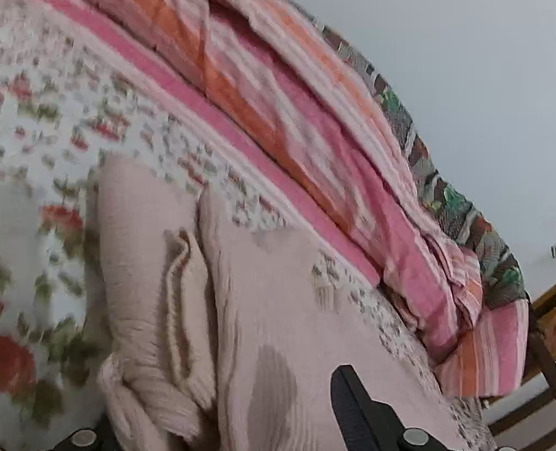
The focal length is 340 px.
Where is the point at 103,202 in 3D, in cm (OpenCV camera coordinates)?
(-7.8, -1.3, 13.9)

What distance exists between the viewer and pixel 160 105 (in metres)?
0.351

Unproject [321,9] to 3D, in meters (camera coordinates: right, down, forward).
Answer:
(0.099, -0.467, 0.607)

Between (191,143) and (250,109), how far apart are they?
0.135m

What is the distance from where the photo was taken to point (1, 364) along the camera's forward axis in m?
0.071

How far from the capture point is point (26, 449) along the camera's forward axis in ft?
0.201

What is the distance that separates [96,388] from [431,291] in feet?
2.150

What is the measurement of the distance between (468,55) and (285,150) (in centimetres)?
57.8

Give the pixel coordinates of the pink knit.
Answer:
[257, 398]

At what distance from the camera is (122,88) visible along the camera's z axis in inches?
11.93

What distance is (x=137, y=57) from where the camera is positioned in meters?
0.369

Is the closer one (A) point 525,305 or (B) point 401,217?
(B) point 401,217

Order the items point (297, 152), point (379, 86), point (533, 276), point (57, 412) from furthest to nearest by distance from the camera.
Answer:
point (533, 276), point (379, 86), point (297, 152), point (57, 412)

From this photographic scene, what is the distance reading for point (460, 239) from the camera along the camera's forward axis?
2.399 feet

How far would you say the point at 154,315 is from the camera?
103 millimetres

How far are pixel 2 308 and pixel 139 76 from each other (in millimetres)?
346

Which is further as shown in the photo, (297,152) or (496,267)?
(496,267)

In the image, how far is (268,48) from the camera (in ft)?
1.413
